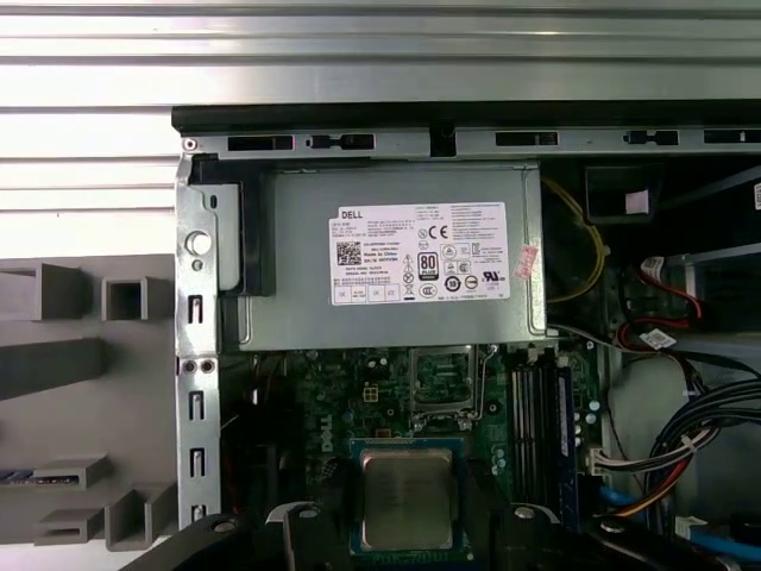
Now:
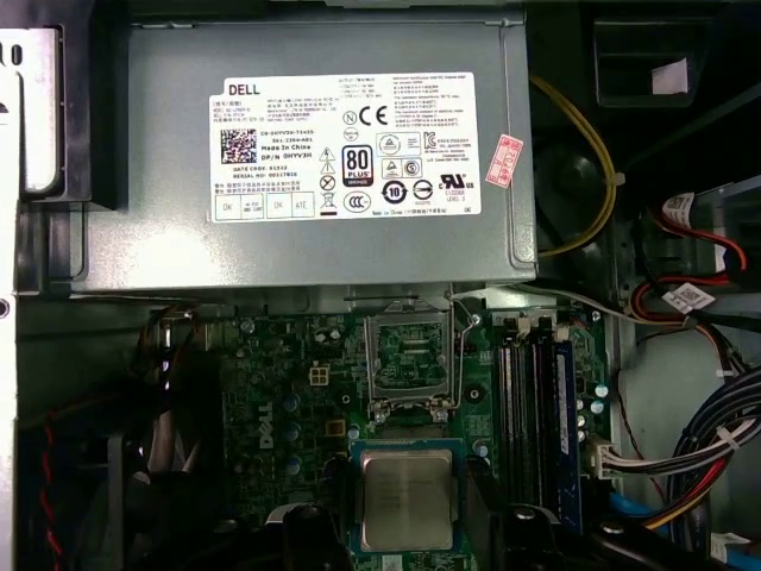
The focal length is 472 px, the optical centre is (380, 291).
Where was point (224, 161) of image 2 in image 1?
[339, 263]
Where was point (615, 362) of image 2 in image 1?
[605, 381]
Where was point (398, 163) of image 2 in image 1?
[455, 264]
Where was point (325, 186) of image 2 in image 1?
[406, 280]
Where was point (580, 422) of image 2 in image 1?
[577, 431]
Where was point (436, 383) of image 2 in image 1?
[463, 399]
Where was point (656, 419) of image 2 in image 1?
[639, 427]
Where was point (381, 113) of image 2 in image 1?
[443, 230]
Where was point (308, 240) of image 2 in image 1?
[395, 316]
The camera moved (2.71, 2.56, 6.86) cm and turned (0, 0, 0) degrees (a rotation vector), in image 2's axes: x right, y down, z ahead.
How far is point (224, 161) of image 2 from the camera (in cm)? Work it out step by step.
In image 1: (339, 263)
Lens distortion: small
Without the rotation = (339, 263) rotated by (0, 0, 0) degrees = (339, 263)
Disparity in x = 339 − 224 = 115 px
Pixels from centre = 339 − 380 = -41 px
Depth = (focal length × move right − pixels from centre × move ahead) ÷ disparity = (472 × 2.71 − (-41) × 6.86) ÷ 115 = (1279.12 − (-281.26)) ÷ 115 = 1560.38 ÷ 115 = 13.6 cm
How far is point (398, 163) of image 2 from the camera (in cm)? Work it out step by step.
In image 1: (455, 264)
Lens distortion: small
Without the rotation = (455, 264) rotated by (0, 0, 0) degrees = (455, 264)
Disparity in y = 264 − 163 = 101 px
Pixels from centre = 264 − 291 = -27 px
Depth = (focal length × move down − pixels from centre × move ahead) ÷ disparity = (472 × 2.56 − (-27) × 6.86) ÷ 101 = (1208.32 − (-185.22)) ÷ 101 = 1393.54 ÷ 101 = 13.8 cm
